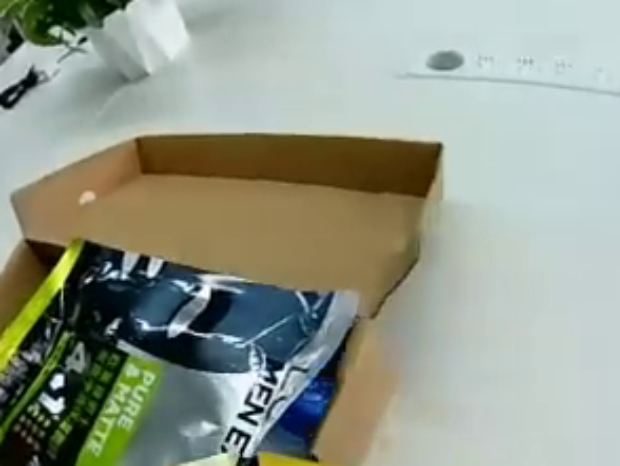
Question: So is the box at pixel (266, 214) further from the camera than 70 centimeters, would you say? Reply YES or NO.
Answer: NO

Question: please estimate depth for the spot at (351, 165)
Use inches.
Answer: 13

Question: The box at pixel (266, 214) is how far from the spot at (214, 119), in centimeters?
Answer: 23

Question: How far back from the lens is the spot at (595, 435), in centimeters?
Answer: 19

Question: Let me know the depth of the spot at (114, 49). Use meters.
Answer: 0.60

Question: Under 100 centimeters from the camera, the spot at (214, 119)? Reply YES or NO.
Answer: YES

